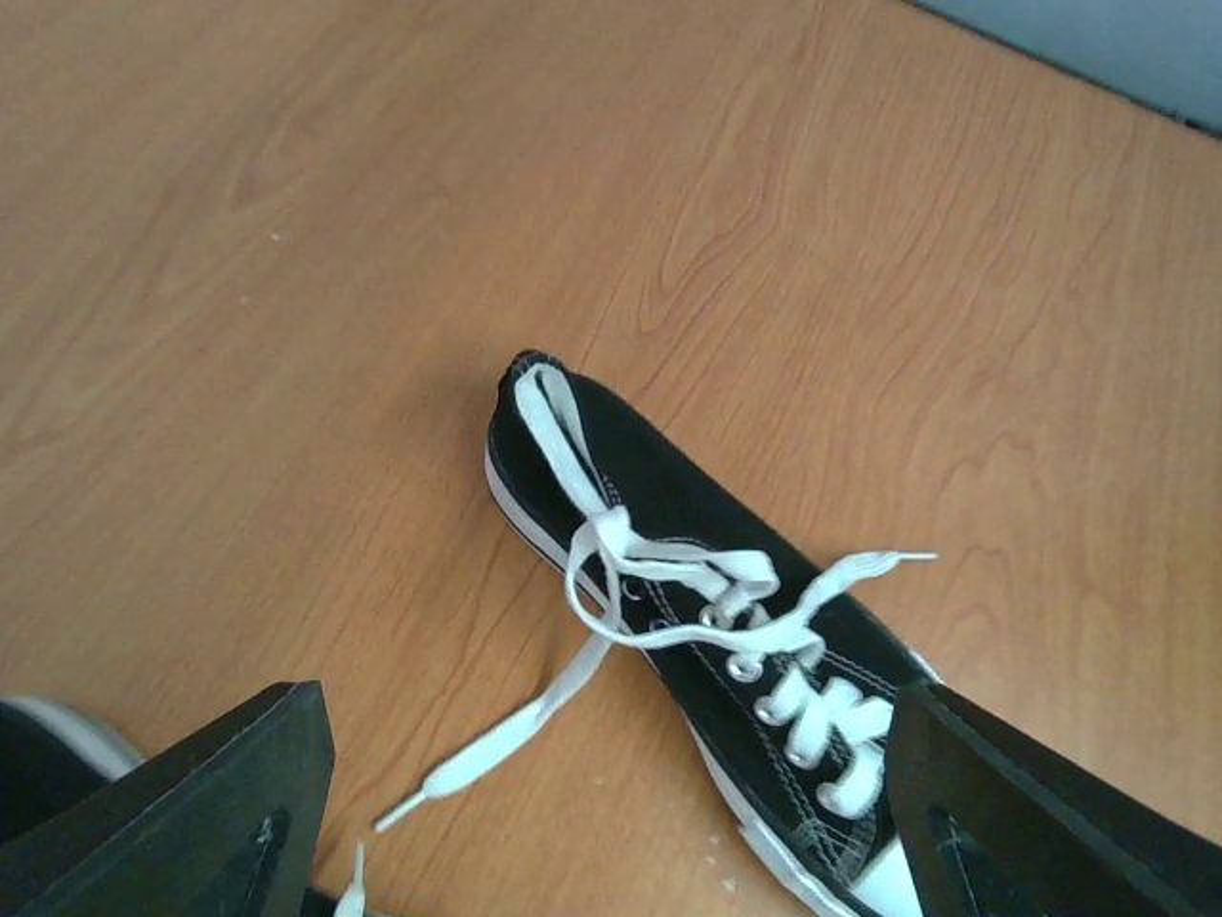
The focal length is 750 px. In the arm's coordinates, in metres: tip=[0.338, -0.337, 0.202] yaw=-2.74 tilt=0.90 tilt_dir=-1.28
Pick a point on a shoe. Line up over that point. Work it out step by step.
Shoe: at (783, 673)
Where the gripper would land: (535, 794)
Offset right in the picture ≈ 0.074 m
Offset up in the picture ≈ 0.033 m
Picture right, in the arm's axes = (cos(yaw), sin(yaw)) = (cos(-2.74), sin(-2.74)) = (-0.920, -0.391)
Picture up, in the arm's axes = (-sin(yaw), cos(yaw)) = (0.391, -0.920)
Move = offset right · picture right + offset up · picture up = 0.074 · (-0.920, -0.391) + 0.033 · (0.391, -0.920) = (-0.055, -0.059) m
New position = tip + move = (0.338, -0.337) + (-0.055, -0.059) = (0.283, -0.396) m
Length of the move = √((-0.055)² + (-0.059)²) = 0.081 m
Already lined up (within 0.02 m)? 0.081 ≥ 0.02, so no
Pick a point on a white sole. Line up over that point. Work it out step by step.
White sole: at (760, 839)
Where the gripper would land: (535, 794)
Offset right in the picture ≈ 0.073 m
Offset up in the picture ≈ -0.015 m
Picture right, in the arm's axes = (cos(yaw), sin(yaw)) = (cos(-2.74), sin(-2.74)) = (-0.920, -0.391)
Picture up, in the arm's axes = (-sin(yaw), cos(yaw)) = (0.391, -0.920)
Move = offset right · picture right + offset up · picture up = 0.073 · (-0.920, -0.391) + (-0.015) · (0.391, -0.920) = (-0.073, -0.015) m
New position = tip + move = (0.338, -0.337) + (-0.073, -0.015) = (0.265, -0.352) m
Length of the move = √((-0.073)² + (-0.015)²) = 0.075 m
Already lined up (within 0.02 m)? 0.075 ≥ 0.02, so no
